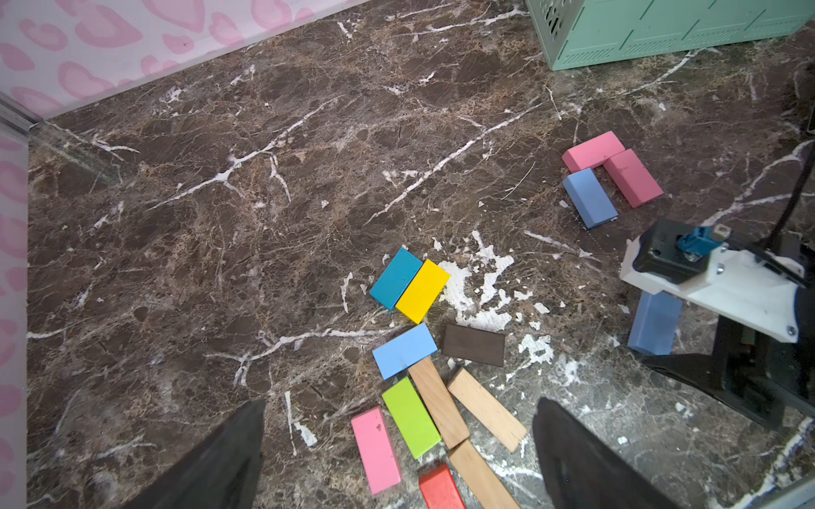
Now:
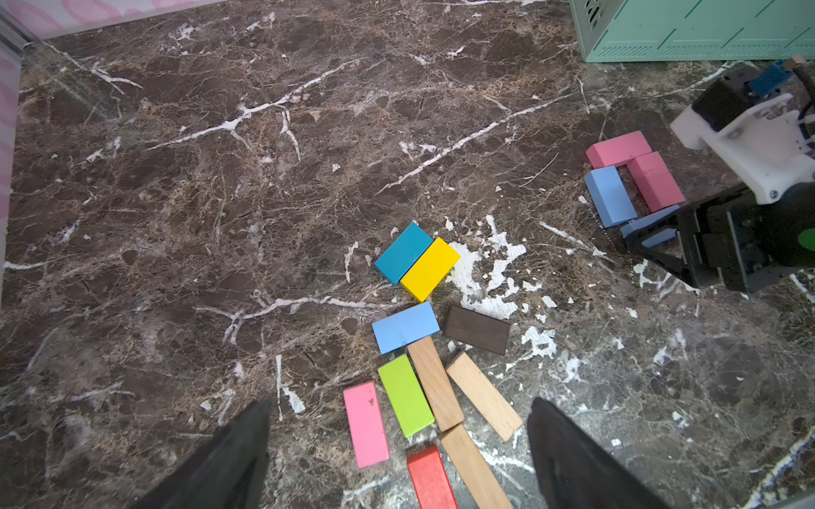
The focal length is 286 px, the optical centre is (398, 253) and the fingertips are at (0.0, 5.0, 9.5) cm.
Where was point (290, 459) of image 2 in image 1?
[307, 492]
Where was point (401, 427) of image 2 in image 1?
[410, 449]
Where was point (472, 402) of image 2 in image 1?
[476, 416]
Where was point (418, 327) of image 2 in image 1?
[417, 348]
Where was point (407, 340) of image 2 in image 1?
[407, 363]
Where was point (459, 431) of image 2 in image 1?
[466, 446]
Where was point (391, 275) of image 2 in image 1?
[386, 301]
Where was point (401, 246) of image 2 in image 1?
[393, 272]
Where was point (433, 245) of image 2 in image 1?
[423, 267]
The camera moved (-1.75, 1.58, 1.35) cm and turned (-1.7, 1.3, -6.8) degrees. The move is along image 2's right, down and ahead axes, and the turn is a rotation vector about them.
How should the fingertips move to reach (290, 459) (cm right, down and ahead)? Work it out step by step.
In image 1: (307, 492)
Lens distortion: small, but non-square pixels can throw off triangulation
Estimated depth ≈ 25.9 cm
Right of the camera ≈ -9.8 cm
Down from the camera ≈ 17.5 cm
From the fingertips = (right, down, depth) − fingertips = (-9.8, 17.5, 25.9) − (0.0, 5.0, 9.5) = (-9.8, 12.5, 16.4) cm
Between the fingers? no
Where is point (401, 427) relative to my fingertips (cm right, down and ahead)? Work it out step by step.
In image 1: (410, 449)
Lens distortion: small, but non-square pixels can throw off triangulation
Estimated depth ≈ 25.2 cm
Right of the camera ≈ 0.2 cm
Down from the camera ≈ 14.4 cm
From the fingertips = (right, down, depth) − fingertips = (0.2, 14.4, 25.2) − (0.0, 5.0, 9.5) = (0.2, 9.4, 15.7) cm
Between the fingers? no
